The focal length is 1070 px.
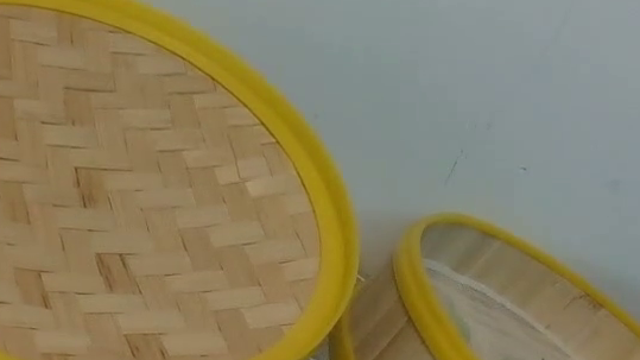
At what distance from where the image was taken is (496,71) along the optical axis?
0.639 meters

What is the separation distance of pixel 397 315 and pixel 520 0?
202 millimetres

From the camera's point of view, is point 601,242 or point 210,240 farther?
point 601,242

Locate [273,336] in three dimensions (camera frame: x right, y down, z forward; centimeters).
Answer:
(-2.0, 6.8, 46.0)

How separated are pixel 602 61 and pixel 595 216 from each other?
0.108 metres

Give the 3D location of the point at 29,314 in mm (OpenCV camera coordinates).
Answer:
(-115, 53, 418)

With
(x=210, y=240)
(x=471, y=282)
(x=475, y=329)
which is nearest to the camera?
(x=210, y=240)

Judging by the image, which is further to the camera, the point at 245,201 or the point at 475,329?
the point at 475,329

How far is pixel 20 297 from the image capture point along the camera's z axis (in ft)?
1.388

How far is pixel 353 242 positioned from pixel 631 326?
270mm

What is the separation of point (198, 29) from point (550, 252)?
275mm

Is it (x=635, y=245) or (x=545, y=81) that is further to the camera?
(x=635, y=245)

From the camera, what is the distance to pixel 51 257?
45.2 cm

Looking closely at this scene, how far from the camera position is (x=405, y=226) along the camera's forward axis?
2.252ft

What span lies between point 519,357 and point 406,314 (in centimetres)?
14.9

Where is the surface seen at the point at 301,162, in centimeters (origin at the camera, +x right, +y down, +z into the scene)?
(-1.0, -0.9, 54.8)

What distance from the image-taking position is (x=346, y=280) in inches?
19.40

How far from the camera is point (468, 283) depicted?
0.684 meters

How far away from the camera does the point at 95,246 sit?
1.543ft

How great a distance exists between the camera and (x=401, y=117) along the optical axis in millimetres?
647

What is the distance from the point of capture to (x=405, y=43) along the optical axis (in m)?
0.623

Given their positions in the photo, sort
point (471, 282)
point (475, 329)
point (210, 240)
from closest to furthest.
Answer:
point (210, 240) < point (475, 329) < point (471, 282)

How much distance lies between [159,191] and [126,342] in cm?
10.3
